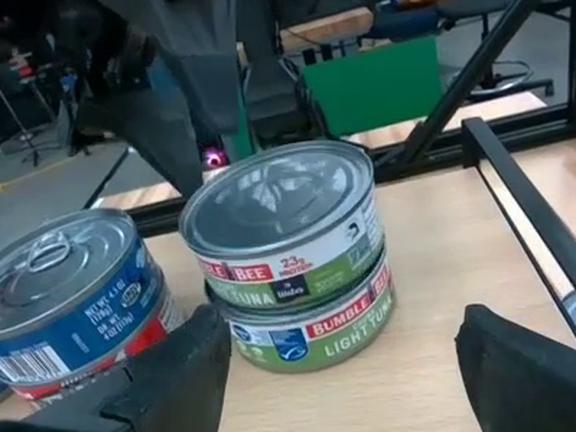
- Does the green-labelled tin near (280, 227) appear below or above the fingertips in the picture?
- The green-labelled tin near (280, 227) appears above the fingertips in the picture.
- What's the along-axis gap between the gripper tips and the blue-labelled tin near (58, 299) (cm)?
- Looks like 7 cm.
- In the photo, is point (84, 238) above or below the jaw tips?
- Point (84, 238) appears above the jaw tips in the photo.
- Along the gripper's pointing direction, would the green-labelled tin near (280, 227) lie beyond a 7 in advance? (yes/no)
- No
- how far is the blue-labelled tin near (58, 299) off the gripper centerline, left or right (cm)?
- Looks like 10 cm to the left.
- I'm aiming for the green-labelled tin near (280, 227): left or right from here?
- Left, I think.
